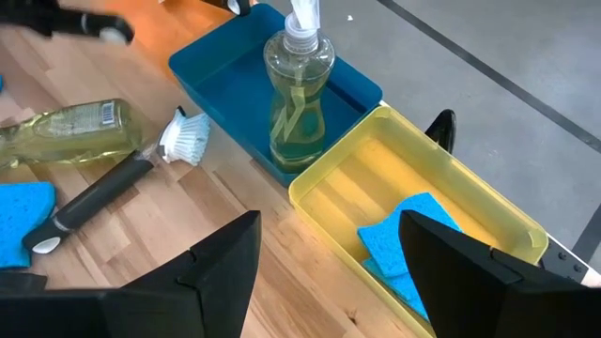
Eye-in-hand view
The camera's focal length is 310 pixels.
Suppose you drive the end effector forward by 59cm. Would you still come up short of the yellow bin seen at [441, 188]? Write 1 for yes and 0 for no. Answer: 0
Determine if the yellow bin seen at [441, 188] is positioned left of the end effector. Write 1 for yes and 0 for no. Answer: 0
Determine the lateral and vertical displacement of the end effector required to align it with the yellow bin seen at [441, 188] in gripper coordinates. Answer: 17.6cm to the right, 11.7cm down
